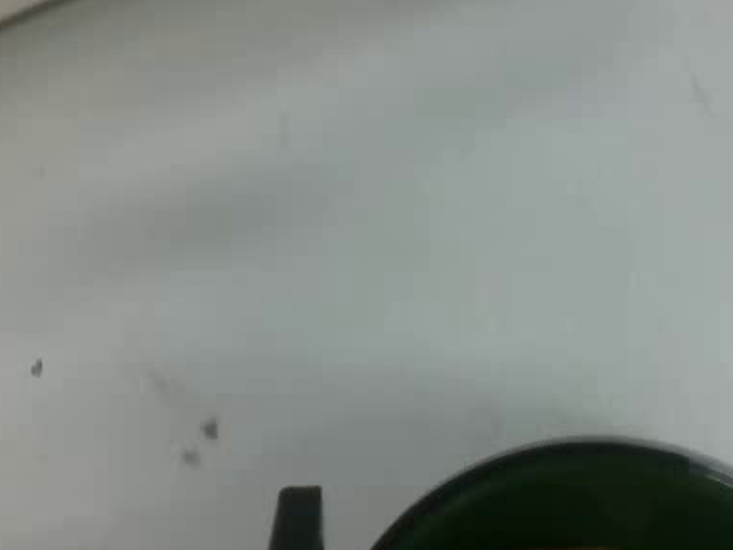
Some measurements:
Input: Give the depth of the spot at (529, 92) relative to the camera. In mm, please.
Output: 414 mm from the camera.
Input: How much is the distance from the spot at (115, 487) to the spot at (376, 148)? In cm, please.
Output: I'd say 15 cm.
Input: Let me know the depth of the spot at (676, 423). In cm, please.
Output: 37 cm, roughly.
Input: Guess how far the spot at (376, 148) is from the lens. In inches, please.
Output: Close to 16 in.
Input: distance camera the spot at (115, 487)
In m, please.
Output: I'd say 0.39 m.
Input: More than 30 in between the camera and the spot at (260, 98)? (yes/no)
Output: No.
